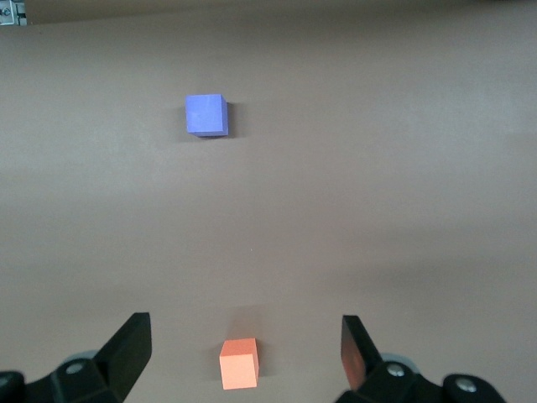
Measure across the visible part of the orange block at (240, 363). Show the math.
Actual size ≈ 6.7 cm
Endpoints: (220, 365), (257, 362)
Size in pixels = √((257 - 220)² + (365 - 362)²) = 37 px
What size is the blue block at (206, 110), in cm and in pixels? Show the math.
Actual size ≈ 6.6 cm
Endpoints: (206, 95), (206, 136)
Size in pixels = 136 - 95 = 41 px
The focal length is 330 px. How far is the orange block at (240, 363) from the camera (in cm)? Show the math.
Distance = focal length × actual size / size in pixels = 330 × 6.7 / 37 = 59.8 cm
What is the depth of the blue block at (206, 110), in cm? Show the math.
Distance = focal length × actual size / size in pixels = 330 × 6.6 / 41 = 53.1 cm
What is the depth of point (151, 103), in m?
0.59
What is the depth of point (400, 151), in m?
0.59
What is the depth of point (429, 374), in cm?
62.8
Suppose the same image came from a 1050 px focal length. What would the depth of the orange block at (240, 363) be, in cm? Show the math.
Distance = focal length × actual size / size in pixels = 1050 × 6.7 / 37 = 190.1 cm
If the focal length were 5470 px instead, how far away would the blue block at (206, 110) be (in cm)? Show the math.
Distance = focal length × actual size / size in pixels = 5470 × 6.6 / 41 = 880.5 cm
